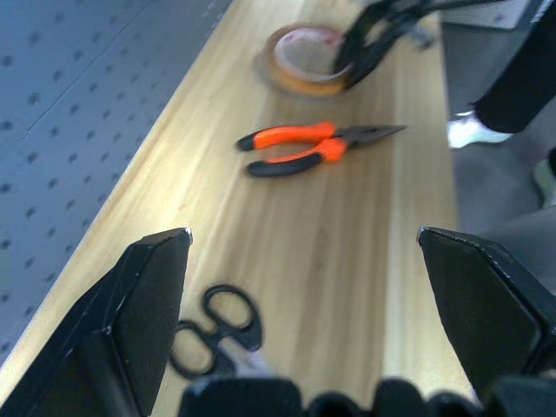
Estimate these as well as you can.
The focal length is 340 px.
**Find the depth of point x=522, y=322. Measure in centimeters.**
Point x=522, y=322 sits about 6.4 centimeters away.

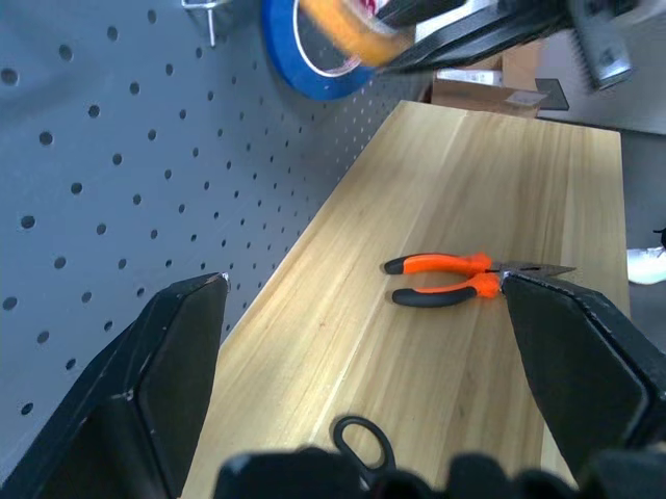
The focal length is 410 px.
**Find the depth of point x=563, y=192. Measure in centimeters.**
Point x=563, y=192 sits about 41.9 centimeters away.

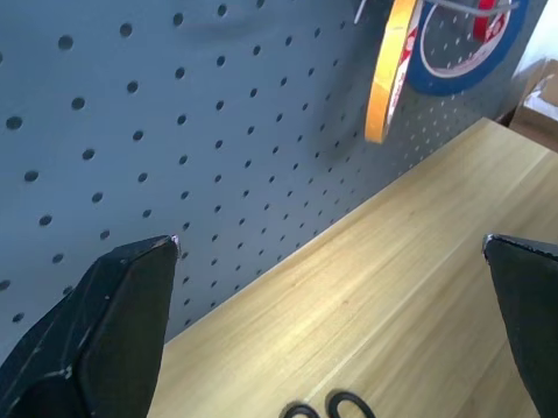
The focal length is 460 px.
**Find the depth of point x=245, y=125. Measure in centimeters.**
Point x=245, y=125 sits about 27.8 centimeters away.

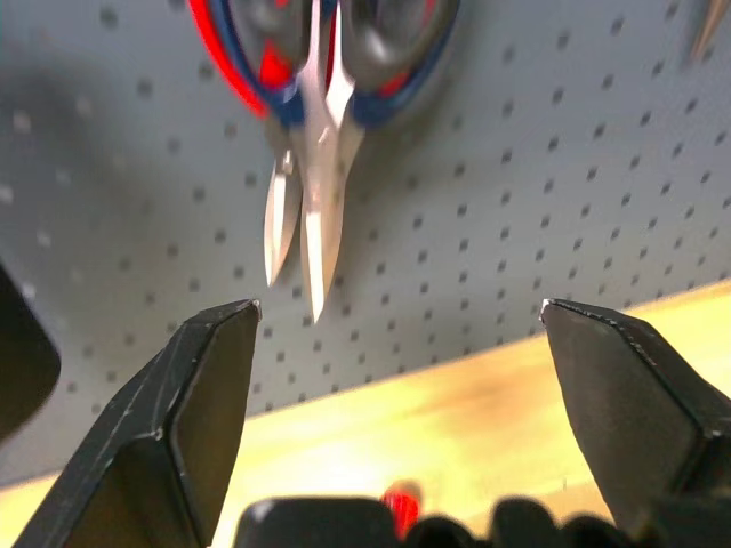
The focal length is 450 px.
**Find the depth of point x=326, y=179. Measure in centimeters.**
Point x=326, y=179 sits about 19.0 centimeters away.

